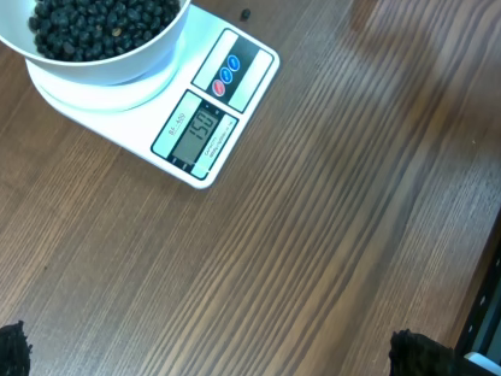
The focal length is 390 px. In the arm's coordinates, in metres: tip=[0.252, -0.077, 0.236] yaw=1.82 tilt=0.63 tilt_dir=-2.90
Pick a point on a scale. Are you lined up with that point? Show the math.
Scale: at (207, 113)
Going straight down, the gripper lands at: (217, 298)
Error right in the picture ≈ -0.009 m
Error up in the picture ≈ 0.163 m
Picture right, in the arm's axes = (cos(yaw), sin(yaw)) = (cos(1.82), sin(1.82)) = (-0.247, 0.969)
Picture up, in the arm's axes = (-sin(yaw), cos(yaw)) = (-0.969, -0.247)
Move = error right * picture right + error up * picture up = -0.009 * (-0.247, 0.969) + 0.163 * (-0.969, -0.247) = (-0.156, -0.049) m
New position = tip + move = (0.252, -0.077) + (-0.156, -0.049) = (0.096, -0.126) m
Distance to move = sqrt((-0.156)^2 + (-0.049)^2) = 0.164 m
Lined up (within 0.02 m)? 0.164 >= 0.02, so no
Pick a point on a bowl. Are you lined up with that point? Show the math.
Bowl: at (93, 65)
Going straight down, the gripper lands at: (217, 298)
Error right in the picture ≈ -0.085 m
Error up in the picture ≈ 0.160 m
Picture right, in the arm's axes = (cos(yaw), sin(yaw)) = (cos(1.82), sin(1.82)) = (-0.247, 0.969)
Picture up, in the arm's axes = (-sin(yaw), cos(yaw)) = (-0.969, -0.247)
Move = error right * picture right + error up * picture up = -0.085 * (-0.247, 0.969) + 0.160 * (-0.969, -0.247) = (-0.134, -0.122) m
New position = tip + move = (0.252, -0.077) + (-0.134, -0.122) = (0.118, -0.199) m
Distance to move = sqrt((-0.134)^2 + (-0.122)^2) = 0.181 m
Lined up (within 0.02 m)? 0.181 >= 0.02, so no
